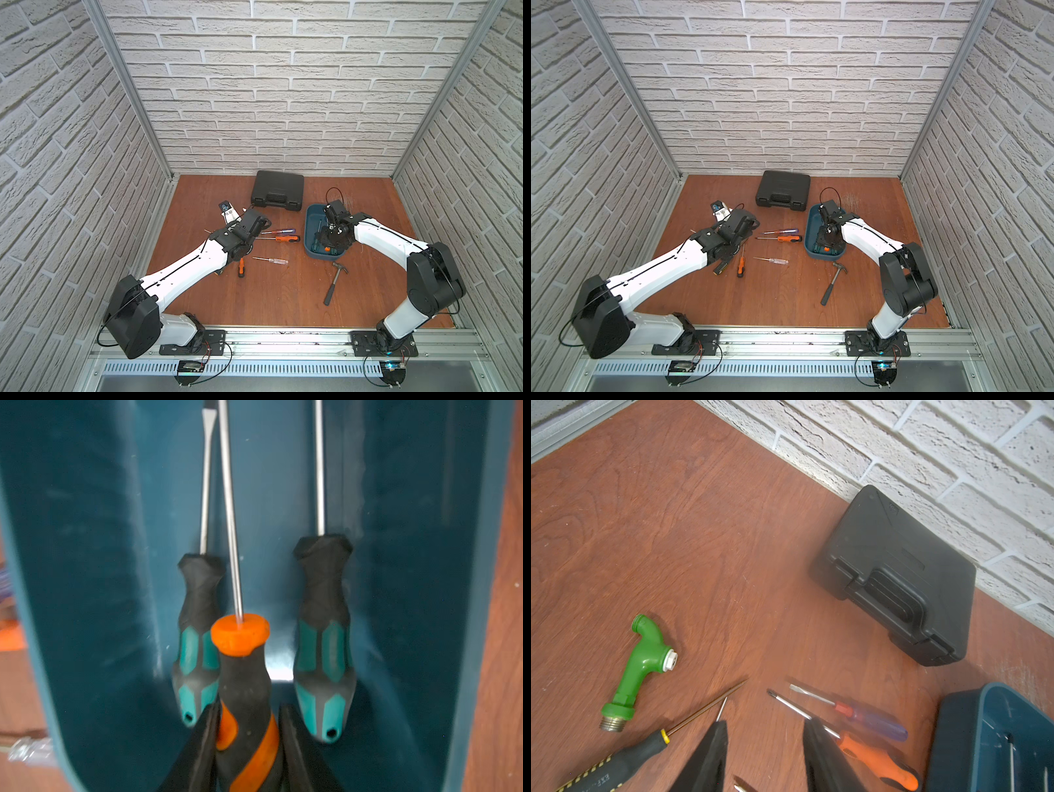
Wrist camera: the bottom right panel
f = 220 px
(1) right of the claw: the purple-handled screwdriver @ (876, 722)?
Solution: yes
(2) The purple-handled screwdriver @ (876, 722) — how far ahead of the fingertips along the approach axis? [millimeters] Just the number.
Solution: 128
